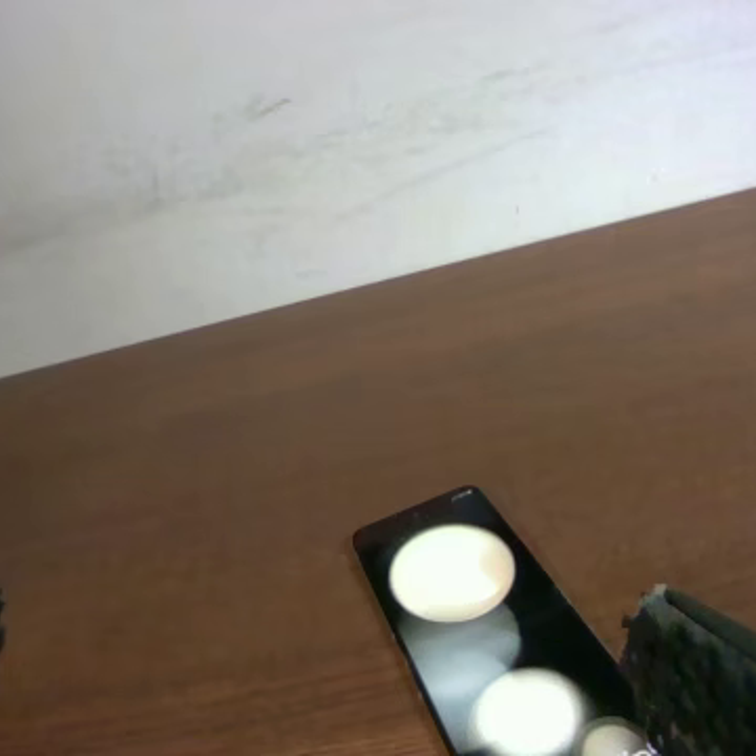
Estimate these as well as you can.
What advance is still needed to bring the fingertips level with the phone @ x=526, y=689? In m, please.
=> Around 0.109m forward.
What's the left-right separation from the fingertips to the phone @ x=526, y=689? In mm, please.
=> Roughly 76mm right for the phone @ x=526, y=689.
